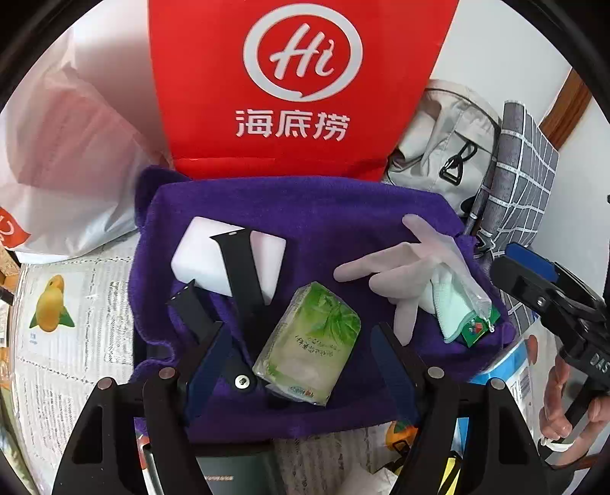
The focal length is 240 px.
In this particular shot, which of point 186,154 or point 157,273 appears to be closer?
point 157,273

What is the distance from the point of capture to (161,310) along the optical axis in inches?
5.82

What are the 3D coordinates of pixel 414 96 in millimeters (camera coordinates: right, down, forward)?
(101, -150, 151)

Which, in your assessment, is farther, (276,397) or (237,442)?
(276,397)

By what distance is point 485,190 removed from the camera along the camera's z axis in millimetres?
217

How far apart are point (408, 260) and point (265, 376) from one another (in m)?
0.132

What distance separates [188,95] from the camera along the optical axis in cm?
12.9

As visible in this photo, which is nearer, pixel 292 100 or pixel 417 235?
pixel 292 100

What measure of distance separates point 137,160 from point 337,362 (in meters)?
0.245

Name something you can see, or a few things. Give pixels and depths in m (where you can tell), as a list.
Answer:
- white sponge block (206, 255): 0.159 m
- green tissue pack (311, 339): 0.151 m
- black strap (240, 267): 0.156 m
- purple towel (305, 213): 0.230 m
- red paper bag (301, 84): 0.138 m
- white plastic bag (65, 152)

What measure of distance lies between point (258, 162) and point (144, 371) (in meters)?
0.197

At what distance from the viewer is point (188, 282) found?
16.3 cm

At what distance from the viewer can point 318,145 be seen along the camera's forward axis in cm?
19.4

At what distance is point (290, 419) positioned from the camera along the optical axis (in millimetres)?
127

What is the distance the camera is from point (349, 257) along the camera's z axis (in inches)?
8.74

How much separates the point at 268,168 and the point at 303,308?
13.8 centimetres

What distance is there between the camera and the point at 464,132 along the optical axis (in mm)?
190

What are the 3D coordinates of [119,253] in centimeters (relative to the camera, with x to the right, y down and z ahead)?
(-18.0, -1.1, 18.2)
